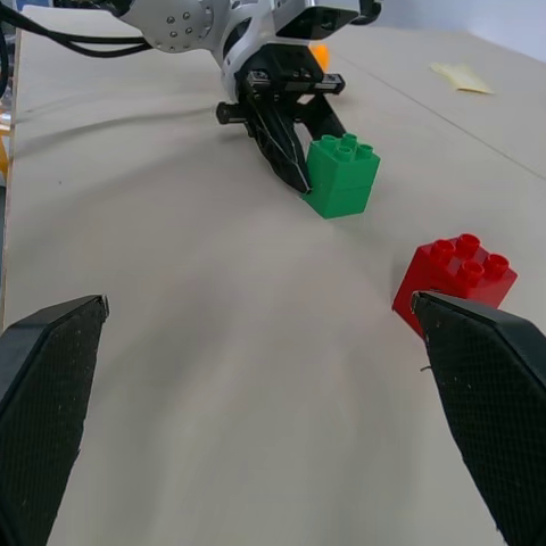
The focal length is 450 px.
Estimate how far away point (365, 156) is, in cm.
26.5
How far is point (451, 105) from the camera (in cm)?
48.0
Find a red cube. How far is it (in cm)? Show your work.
Position in the image: (456, 267)
Opposite edges: (395, 300), (506, 259)
Apparent span = sqrt((506 - 395)^2 + (300 - 259)^2) = 118 px
Actual span ≈ 5.1 cm
Depth = focal length * actual span / apparent span = 450 * 5.1 / 118 = 19.4 cm
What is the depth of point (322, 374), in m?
0.185
